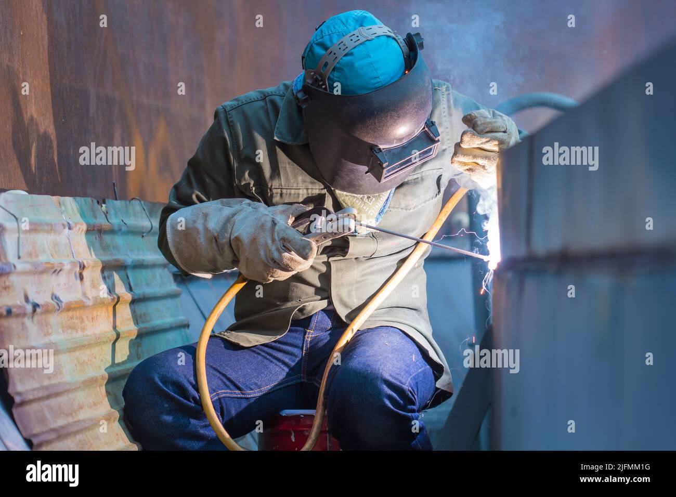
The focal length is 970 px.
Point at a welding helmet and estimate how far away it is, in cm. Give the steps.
Pixel: (369, 119)
Edge pixels: (358, 193), (385, 26)
Size in pixels = √((385 - 358)² + (193 - 26)²) = 169 px
Real size ≈ 30.5 cm
Depth = focal length × real size / size in pixels = 970 × 30.5 / 169 = 175.1 cm
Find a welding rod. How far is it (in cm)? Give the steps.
Pixel: (425, 241)
Edge pixels: (354, 222), (488, 258)
Size in pixels = √((488 - 354)² + (258 - 222)²) = 139 px
Real size ≈ 26.3 cm
Depth = focal length × real size / size in pixels = 970 × 26.3 / 139 = 183.5 cm
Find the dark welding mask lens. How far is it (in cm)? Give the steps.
Pixel: (404, 154)
Edge pixels: (371, 172), (438, 135)
Size in pixels = √((438 - 371)² + (172 - 135)²) = 77 px
Real size ≈ 14.0 cm
Depth = focal length × real size / size in pixels = 970 × 14.0 / 77 = 176.4 cm
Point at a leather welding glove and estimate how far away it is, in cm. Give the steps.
Pixel: (239, 239)
Edge pixels: (168, 233), (316, 246)
Size in pixels = √((316 - 168)² + (246 - 233)²) = 149 px
Real size ≈ 27.7 cm
Depth = focal length × real size / size in pixels = 970 × 27.7 / 149 = 180.3 cm
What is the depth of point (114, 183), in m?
2.422
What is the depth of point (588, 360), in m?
1.404
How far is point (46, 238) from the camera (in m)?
1.883
